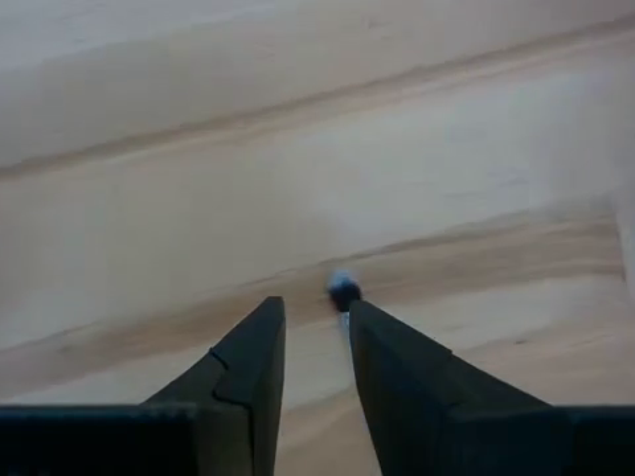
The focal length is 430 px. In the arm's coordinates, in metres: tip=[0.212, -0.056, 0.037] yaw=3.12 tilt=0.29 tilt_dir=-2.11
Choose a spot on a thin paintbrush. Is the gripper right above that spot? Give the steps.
Thin paintbrush: at (344, 287)
Where the gripper would land: (291, 286)
Error right in the picture ≈ 0.018 m
Error up in the picture ≈ -0.001 m
Picture right, in the arm's axes = (cos(yaw), sin(yaw)) = (cos(3.12), sin(3.12)) = (-1.000, 0.022)
Picture up, in the arm's axes = (-sin(yaw), cos(yaw)) = (-0.022, -1.000)
Move = error right × picture right + error up × picture up = 0.018 × (-1.000, 0.022) + (-0.001) × (-0.022, -1.000) = (-0.018, 0.001) m
New position = tip + move = (0.212, -0.056) + (-0.018, 0.001) = (0.194, -0.055) m
Length of the move = √((-0.018)² + 0.001²) = 0.018 m
Lined up (within 0.02 m)? 0.018 < 0.02, so yes
